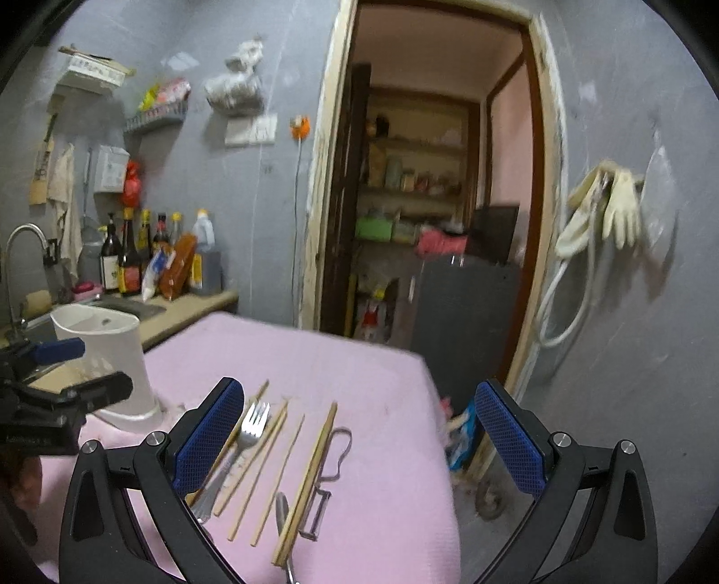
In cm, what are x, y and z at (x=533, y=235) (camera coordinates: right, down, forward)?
(57.8, -21.2, 75.2)

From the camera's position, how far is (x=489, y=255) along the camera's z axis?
4.063 ft

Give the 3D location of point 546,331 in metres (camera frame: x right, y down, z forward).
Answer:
(0.583, 0.096, 0.703)

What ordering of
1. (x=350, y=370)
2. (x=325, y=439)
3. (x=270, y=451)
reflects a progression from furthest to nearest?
(x=350, y=370) > (x=325, y=439) > (x=270, y=451)

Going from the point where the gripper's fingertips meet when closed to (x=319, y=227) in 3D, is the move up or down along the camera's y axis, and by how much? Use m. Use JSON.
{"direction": "up", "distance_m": 0.237}

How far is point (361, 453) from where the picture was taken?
26.8 cm

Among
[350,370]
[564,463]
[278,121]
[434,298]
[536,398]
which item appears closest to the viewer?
[564,463]

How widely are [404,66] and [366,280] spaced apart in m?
1.757

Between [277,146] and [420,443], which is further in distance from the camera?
[277,146]

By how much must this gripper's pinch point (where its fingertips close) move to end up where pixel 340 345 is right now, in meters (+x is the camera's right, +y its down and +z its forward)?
(-0.032, 0.050, 0.394)

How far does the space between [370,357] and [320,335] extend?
118mm

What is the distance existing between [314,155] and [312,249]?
271mm

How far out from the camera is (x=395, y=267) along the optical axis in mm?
2029

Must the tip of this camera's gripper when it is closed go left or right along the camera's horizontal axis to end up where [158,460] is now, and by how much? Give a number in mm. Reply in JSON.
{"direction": "left", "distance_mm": 55}

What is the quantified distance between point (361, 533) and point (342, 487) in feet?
0.181

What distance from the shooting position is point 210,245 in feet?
2.296

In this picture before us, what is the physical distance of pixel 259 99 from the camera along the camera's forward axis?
617mm

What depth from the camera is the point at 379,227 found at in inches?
72.15

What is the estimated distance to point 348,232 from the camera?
1614 mm

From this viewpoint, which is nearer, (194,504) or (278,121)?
(194,504)

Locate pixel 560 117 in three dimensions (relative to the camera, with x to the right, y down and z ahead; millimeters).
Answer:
(648, -580, 551)

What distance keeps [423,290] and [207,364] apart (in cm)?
88.4

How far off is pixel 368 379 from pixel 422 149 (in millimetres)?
1925

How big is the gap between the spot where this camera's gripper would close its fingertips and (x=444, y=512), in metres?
0.187

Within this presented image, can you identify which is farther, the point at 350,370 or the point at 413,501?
the point at 350,370

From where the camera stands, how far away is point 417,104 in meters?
1.722

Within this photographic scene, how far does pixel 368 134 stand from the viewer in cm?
176.3
